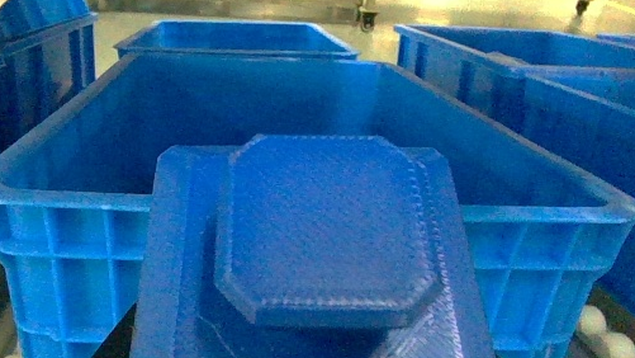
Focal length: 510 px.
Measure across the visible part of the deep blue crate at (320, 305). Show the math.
Real size ≈ 4.3 cm
Edge pixels: (138, 305), (481, 305)
Size in pixels = 481 - 138 = 343 px
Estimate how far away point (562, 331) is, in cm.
27.2
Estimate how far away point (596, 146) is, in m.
0.480
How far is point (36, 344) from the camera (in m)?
0.261
